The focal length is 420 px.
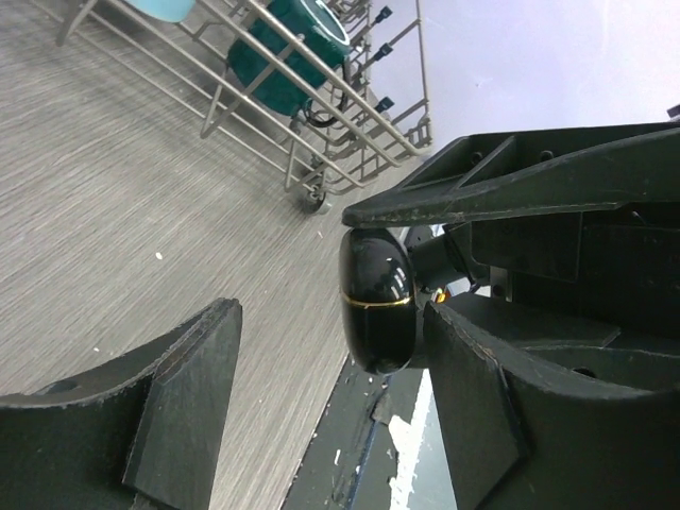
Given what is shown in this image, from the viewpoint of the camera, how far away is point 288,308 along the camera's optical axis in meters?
0.381

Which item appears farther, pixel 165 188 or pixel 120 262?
pixel 165 188

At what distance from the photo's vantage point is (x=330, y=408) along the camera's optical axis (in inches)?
14.60

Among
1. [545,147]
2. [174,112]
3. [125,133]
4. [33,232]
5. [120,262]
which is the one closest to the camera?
[545,147]

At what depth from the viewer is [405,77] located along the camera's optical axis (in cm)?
71.5

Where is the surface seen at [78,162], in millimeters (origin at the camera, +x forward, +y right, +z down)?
(290, -185, -67)

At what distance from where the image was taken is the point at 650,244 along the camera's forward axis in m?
0.141

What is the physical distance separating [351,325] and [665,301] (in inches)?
4.34

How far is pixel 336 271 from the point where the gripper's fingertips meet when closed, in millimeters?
302

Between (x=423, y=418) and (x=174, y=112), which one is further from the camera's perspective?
(x=423, y=418)

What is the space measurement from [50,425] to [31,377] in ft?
0.737

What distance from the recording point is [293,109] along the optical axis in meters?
0.404

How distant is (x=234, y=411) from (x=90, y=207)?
0.176 meters

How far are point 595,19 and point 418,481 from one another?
665 mm

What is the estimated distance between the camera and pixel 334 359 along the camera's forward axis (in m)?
0.398

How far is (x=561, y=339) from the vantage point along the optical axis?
144mm

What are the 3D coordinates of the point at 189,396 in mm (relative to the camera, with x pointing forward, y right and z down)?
(98, -36, 33)

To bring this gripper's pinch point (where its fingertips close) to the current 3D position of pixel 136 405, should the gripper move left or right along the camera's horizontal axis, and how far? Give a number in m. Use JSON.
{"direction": "left", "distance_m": 0.033}

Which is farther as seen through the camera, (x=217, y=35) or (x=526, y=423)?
(x=217, y=35)

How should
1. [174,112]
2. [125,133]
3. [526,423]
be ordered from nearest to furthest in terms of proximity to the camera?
[526,423] → [125,133] → [174,112]

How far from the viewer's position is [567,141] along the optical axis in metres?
0.150

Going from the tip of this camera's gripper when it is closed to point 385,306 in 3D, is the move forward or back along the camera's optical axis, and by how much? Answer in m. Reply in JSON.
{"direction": "back", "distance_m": 0.030}

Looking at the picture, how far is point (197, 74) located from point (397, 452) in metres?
0.422

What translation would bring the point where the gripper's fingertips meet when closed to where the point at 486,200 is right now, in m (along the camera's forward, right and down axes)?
(-0.016, 0.050, -0.036)

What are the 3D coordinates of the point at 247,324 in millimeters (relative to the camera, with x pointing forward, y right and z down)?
(341, -77, 55)

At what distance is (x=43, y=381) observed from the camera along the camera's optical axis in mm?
229

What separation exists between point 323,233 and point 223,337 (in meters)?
0.337
